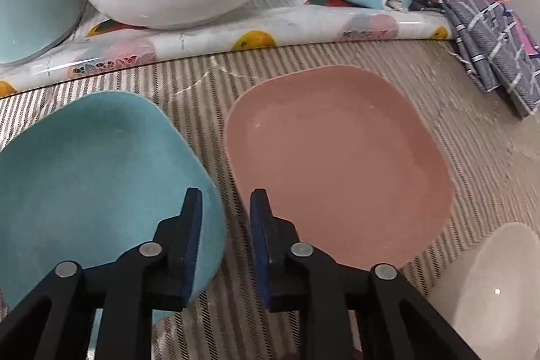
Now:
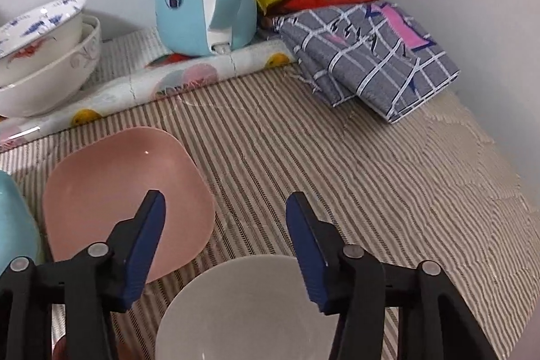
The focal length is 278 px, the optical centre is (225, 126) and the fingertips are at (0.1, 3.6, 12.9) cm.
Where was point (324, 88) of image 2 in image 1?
[481, 72]
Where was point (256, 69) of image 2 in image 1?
[425, 36]
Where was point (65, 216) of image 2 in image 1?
[253, 158]
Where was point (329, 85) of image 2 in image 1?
[486, 70]
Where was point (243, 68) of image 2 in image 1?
[417, 31]
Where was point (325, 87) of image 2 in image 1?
[482, 72]
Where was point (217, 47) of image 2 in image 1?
[392, 3]
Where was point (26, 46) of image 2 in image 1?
out of view
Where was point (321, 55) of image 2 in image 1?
[485, 40]
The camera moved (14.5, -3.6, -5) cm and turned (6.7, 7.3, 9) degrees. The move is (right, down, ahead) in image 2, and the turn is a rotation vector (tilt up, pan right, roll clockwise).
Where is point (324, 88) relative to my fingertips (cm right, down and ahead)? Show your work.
In image 1: (481, 72)
Lens distortion: too large to triangulate
Depth by eye ≈ 31.3 cm
Right of the camera ≈ 11.7 cm
Down from the camera ≈ -4.5 cm
Offset = (right, down, depth) - fingertips = (11.7, -4.5, 31.3) - (0.1, 3.6, 12.9) = (11.6, -8.1, 18.4) cm
Between the fingers? no
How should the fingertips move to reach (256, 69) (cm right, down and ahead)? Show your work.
In image 1: (425, 36)
Lens distortion: too large to triangulate
Depth by eye ≈ 34.4 cm
Right of the camera ≈ 3.9 cm
Down from the camera ≈ -7.2 cm
Offset = (right, down, depth) - fingertips = (3.9, -7.2, 34.4) - (0.1, 3.6, 12.9) = (3.8, -10.8, 21.5) cm
Between the fingers? no
